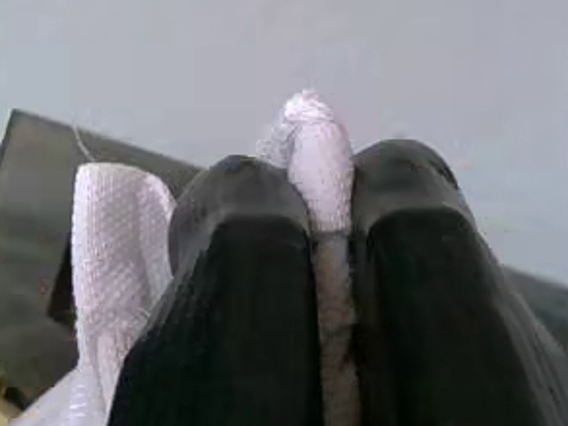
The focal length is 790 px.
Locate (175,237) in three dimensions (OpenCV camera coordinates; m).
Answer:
(-0.012, 0.002, 0.087)

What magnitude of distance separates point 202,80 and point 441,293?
54.1cm

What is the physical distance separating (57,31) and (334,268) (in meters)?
0.577

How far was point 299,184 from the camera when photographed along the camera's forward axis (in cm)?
8.5

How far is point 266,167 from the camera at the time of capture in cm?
8.6

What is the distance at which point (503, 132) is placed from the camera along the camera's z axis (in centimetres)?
54.9

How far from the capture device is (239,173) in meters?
0.083

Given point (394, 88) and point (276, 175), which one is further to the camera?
point (394, 88)

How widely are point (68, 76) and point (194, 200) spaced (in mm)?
561

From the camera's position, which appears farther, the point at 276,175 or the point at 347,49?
the point at 347,49

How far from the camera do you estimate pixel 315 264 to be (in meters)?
0.078

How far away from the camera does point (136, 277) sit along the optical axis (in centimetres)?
9.5

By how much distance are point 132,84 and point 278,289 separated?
0.559 metres

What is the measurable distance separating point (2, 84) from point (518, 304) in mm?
615

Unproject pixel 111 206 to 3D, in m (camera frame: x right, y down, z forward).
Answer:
(-0.021, -0.001, 0.097)

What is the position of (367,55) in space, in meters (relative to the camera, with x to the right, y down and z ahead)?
(0.060, -0.114, 0.562)

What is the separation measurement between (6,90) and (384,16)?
0.305 metres

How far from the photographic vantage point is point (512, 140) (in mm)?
549

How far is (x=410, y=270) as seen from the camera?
0.227ft

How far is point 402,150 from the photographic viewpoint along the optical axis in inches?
3.52
